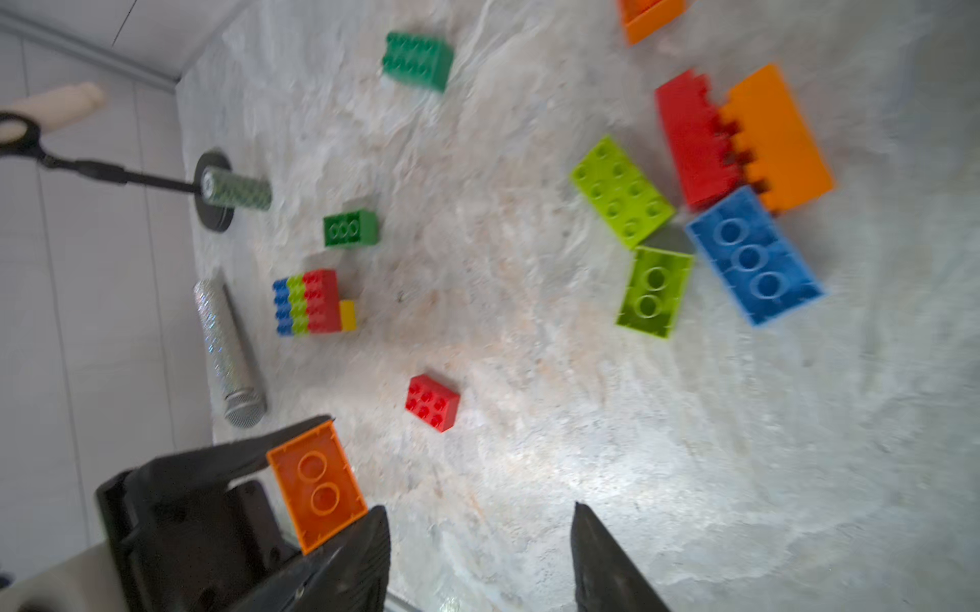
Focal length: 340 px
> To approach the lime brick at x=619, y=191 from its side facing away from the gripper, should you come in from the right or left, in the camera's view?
Right.
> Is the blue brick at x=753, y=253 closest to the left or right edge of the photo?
Right.
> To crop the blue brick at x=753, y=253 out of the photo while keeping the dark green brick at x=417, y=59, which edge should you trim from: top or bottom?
Bottom.
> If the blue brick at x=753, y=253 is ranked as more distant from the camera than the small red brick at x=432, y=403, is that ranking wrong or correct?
Wrong.
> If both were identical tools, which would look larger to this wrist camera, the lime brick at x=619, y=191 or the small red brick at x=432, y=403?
The lime brick.
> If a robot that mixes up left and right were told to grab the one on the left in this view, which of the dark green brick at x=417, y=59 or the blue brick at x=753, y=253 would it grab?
The blue brick.
